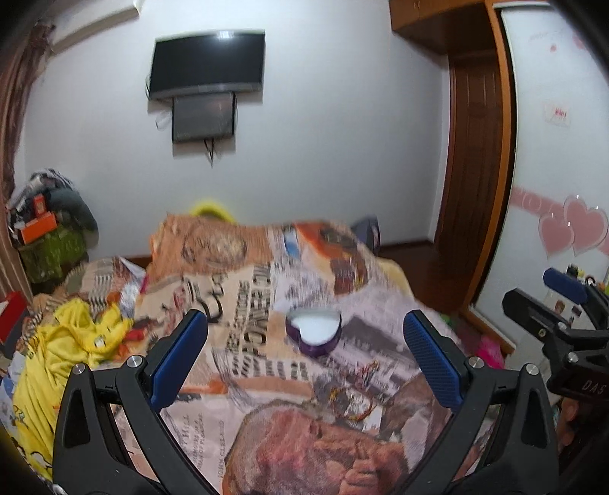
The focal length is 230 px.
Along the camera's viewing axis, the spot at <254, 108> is 1.29 meters out.
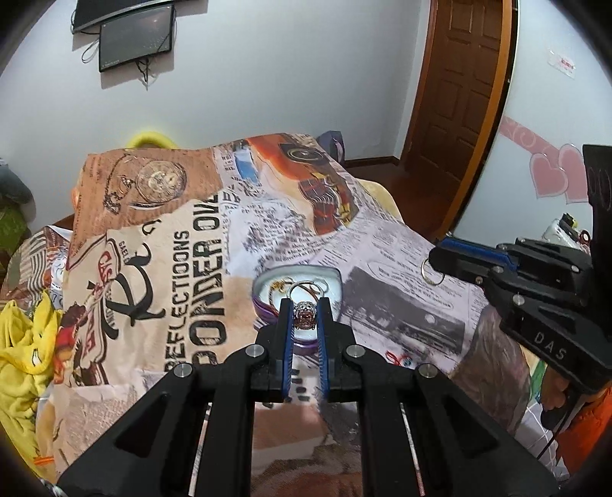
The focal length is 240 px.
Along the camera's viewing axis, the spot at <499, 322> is 0.24 meters out.
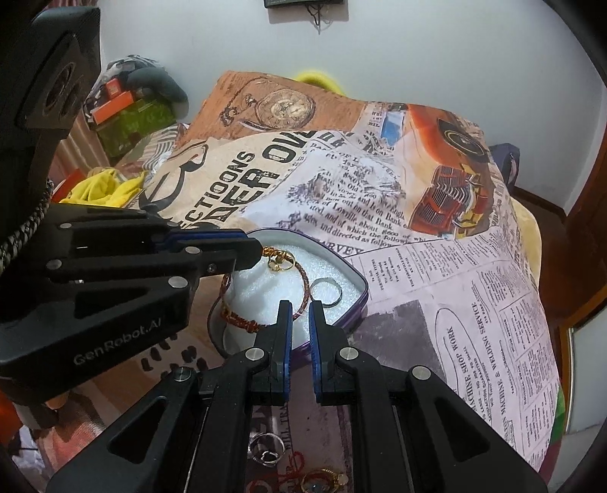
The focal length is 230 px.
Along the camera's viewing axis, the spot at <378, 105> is 0.57 meters out.
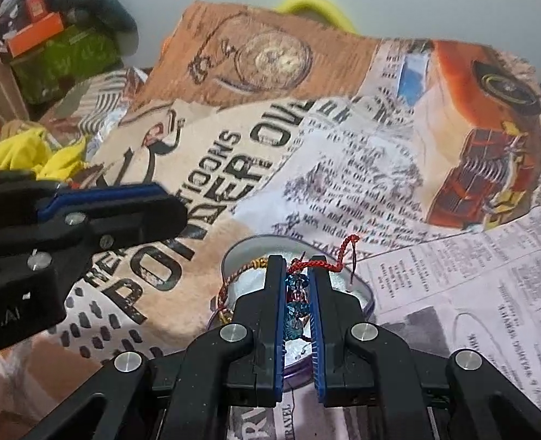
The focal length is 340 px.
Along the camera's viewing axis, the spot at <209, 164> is 0.32 meters out.
